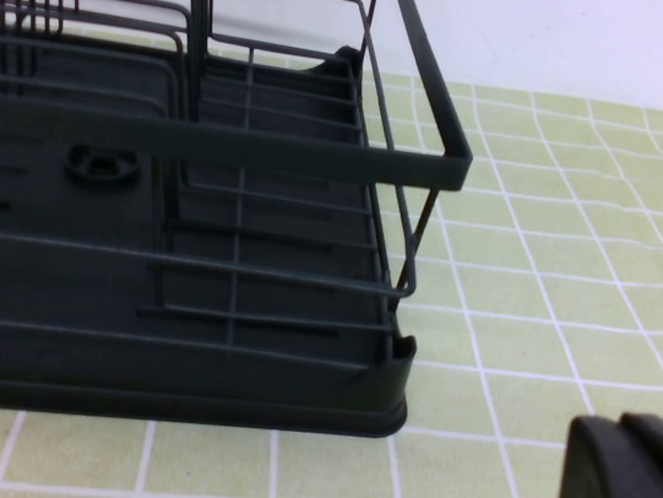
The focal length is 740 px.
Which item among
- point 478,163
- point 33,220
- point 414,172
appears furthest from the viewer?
point 478,163

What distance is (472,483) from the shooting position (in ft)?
0.953

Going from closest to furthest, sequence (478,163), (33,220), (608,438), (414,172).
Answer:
(608,438) < (414,172) < (33,220) < (478,163)

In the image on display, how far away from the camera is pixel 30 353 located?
278mm

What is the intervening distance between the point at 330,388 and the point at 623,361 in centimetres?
16.0

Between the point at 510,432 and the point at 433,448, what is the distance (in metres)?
0.038

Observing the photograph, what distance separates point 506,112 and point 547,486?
0.301 m

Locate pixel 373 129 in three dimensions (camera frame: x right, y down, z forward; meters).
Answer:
(0.027, -0.077, 0.480)

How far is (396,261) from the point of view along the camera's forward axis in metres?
0.379

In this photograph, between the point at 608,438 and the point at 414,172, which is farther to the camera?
the point at 414,172

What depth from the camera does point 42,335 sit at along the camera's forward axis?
28.4 cm

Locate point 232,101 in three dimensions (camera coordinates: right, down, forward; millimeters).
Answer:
(-61, -91, 459)

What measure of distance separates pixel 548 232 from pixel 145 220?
22.7 centimetres

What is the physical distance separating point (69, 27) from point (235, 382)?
31.3 centimetres

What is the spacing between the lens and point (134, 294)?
315 mm

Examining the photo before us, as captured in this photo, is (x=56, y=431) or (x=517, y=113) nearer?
(x=56, y=431)

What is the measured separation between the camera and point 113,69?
0.461 m

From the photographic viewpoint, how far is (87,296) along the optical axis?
310mm

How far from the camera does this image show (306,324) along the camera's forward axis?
32.1 centimetres

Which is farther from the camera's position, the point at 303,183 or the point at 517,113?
the point at 517,113

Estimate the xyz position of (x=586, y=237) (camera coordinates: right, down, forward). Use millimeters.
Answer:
(147, -7, 434)

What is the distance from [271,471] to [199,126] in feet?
0.432

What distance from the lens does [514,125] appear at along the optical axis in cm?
51.6
